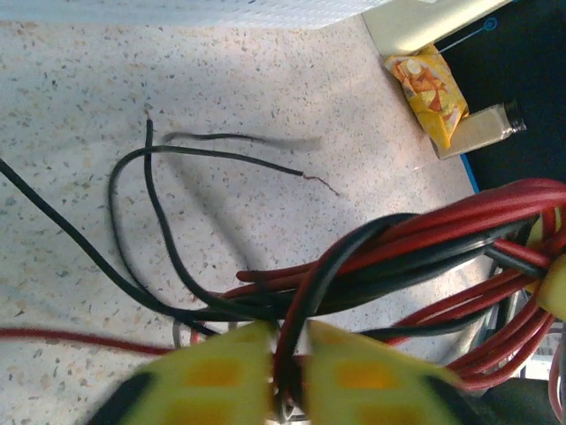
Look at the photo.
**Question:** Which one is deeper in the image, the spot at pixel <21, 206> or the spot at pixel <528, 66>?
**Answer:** the spot at pixel <528, 66>

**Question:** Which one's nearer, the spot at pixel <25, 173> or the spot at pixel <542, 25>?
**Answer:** the spot at pixel <25, 173>

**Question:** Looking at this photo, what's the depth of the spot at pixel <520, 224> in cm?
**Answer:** 8.7 cm

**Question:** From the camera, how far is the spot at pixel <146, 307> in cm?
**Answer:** 16.3 cm

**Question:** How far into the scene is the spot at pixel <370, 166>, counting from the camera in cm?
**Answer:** 34.3 cm

